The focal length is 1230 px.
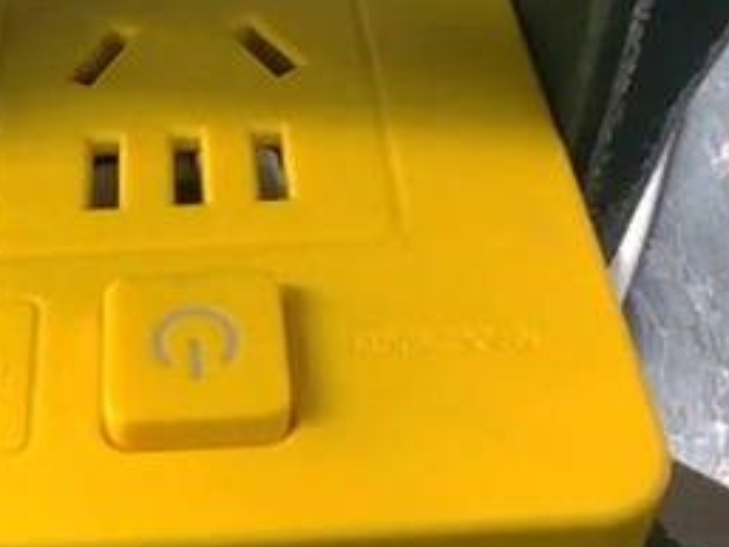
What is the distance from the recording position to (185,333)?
80 millimetres

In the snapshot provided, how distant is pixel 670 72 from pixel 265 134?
31 millimetres

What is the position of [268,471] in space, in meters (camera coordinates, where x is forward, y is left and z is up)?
(0.077, 0.006, -0.012)

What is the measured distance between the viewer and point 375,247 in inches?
3.50

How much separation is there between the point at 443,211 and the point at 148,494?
3.1 centimetres

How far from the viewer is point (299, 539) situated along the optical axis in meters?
0.075

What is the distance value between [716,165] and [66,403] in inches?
11.24

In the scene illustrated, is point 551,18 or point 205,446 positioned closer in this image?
point 205,446

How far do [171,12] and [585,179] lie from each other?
0.038m

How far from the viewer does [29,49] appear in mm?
101

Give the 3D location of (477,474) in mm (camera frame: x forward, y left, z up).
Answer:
(78, -7, -12)

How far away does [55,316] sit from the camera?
83 mm

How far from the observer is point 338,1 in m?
0.107

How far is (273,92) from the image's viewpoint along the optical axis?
0.099 meters

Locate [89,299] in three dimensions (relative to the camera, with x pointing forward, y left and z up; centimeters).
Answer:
(8.4, 1.9, -0.2)

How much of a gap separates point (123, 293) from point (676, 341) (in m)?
0.284

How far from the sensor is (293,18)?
105 millimetres

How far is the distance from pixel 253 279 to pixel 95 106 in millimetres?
24

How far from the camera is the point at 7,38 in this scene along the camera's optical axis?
0.102m
